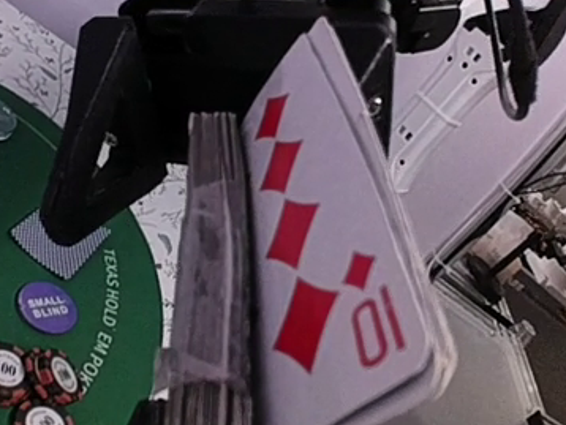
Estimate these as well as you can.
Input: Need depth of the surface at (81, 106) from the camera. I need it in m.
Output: 0.155
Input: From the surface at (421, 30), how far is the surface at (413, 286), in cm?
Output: 24.6
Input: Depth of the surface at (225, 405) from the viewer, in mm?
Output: 66
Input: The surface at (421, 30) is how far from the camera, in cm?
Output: 27.2
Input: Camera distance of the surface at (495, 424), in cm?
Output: 67.9
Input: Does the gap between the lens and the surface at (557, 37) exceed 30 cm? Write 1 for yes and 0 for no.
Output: 1
